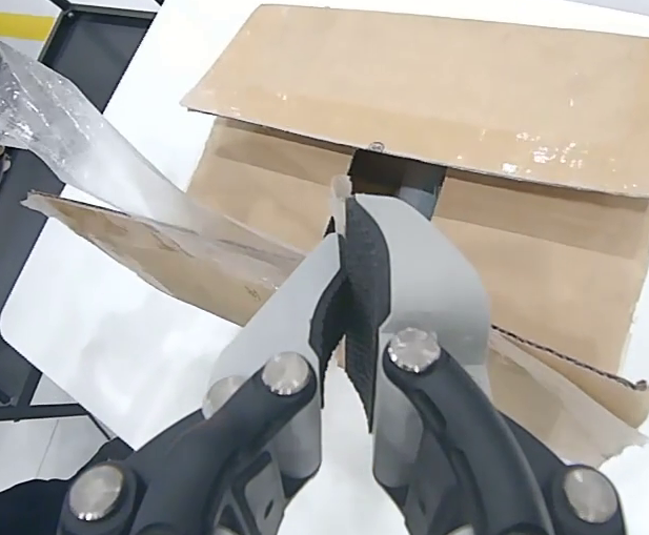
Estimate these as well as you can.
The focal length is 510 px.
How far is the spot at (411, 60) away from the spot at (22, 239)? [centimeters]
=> 90.4 centimeters
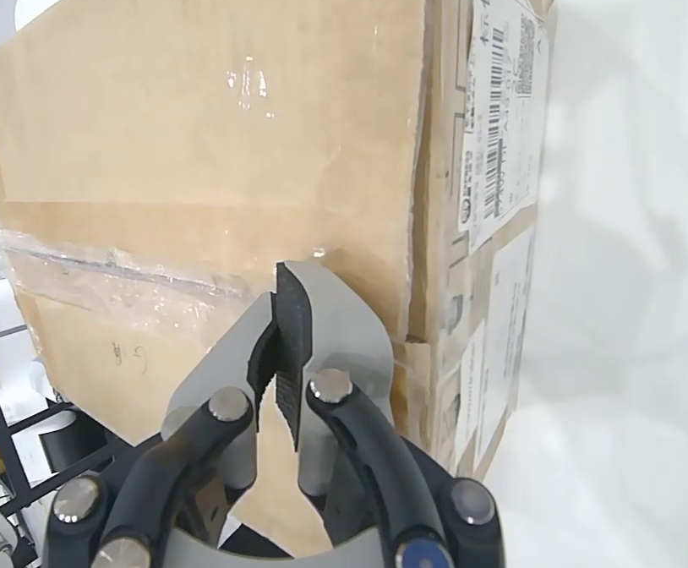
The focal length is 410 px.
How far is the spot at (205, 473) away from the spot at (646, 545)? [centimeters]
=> 30.9 centimeters
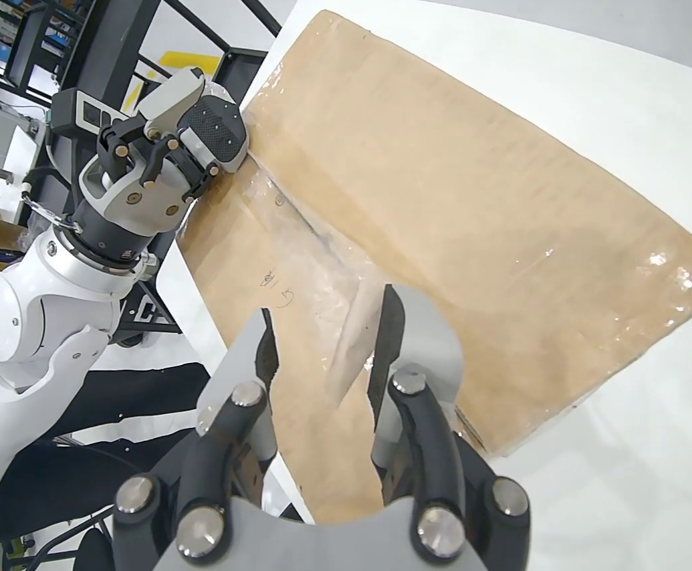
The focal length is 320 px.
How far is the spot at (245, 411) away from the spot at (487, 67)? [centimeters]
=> 42.4 centimeters
